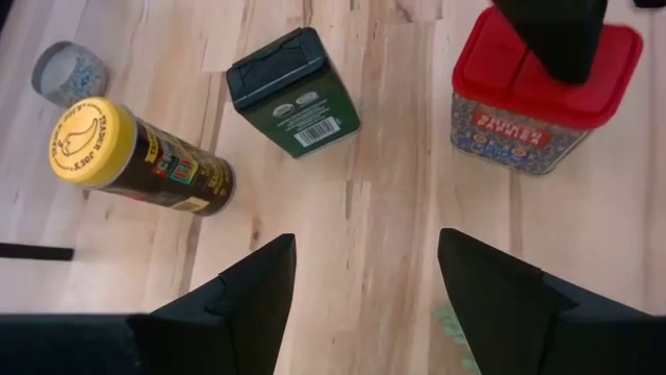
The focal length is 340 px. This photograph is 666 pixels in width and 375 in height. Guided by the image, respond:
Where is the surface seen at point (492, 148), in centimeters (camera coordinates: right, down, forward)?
(9.0, -2.4, 19.4)

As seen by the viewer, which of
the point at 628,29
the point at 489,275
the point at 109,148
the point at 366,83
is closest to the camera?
the point at 489,275

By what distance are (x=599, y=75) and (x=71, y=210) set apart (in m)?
0.402

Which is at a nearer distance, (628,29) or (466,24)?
(628,29)

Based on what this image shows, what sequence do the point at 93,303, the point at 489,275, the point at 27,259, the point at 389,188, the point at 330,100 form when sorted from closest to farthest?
the point at 489,275 → the point at 330,100 → the point at 389,188 → the point at 93,303 → the point at 27,259

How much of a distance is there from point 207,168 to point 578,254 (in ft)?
0.784

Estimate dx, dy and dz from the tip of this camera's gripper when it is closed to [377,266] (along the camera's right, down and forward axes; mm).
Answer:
(17, 30, 111)

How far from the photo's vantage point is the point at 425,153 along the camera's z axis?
0.752 ft

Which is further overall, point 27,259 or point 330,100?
point 27,259

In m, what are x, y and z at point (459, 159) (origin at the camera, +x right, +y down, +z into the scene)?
(0.081, -0.020, 0.222)

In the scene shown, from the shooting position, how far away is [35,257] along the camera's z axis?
0.299m

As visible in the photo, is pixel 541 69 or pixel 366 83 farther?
pixel 366 83

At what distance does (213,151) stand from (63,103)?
17.2 cm

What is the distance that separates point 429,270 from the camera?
0.693 ft

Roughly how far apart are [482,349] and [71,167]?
200 millimetres

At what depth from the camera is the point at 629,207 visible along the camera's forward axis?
0.188 metres

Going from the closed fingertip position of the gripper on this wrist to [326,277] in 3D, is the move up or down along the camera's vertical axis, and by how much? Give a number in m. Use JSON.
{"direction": "down", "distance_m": 0.040}

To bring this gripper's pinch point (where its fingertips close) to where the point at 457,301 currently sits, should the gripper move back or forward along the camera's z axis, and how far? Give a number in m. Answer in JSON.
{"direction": "back", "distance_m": 0.017}

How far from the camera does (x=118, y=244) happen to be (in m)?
0.287

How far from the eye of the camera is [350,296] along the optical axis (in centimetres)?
22.1

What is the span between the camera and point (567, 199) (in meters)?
0.198

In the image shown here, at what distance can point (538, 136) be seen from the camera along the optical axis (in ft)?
0.522

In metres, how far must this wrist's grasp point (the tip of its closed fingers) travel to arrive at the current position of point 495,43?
0.112

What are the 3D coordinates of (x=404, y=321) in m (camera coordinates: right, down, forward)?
(0.042, 0.081, 0.208)

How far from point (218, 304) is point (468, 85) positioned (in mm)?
139

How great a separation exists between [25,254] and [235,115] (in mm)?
230

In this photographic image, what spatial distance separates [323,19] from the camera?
11.04 inches
